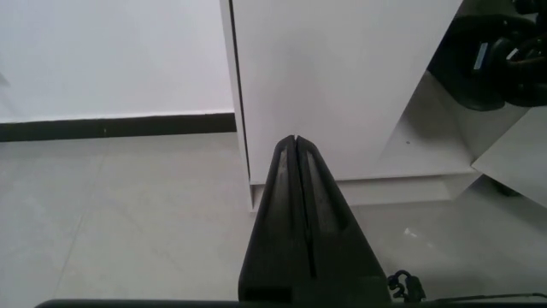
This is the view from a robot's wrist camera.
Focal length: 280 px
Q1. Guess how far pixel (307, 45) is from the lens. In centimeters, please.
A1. 27.3 cm.

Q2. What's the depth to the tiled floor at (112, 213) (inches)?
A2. 21.9 in.

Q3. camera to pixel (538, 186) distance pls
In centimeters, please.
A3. 42.2 cm.

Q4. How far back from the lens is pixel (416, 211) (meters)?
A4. 0.580 m.

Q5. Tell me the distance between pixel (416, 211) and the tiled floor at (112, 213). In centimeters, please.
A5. 62.2 cm.

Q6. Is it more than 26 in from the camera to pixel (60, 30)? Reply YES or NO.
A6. NO.

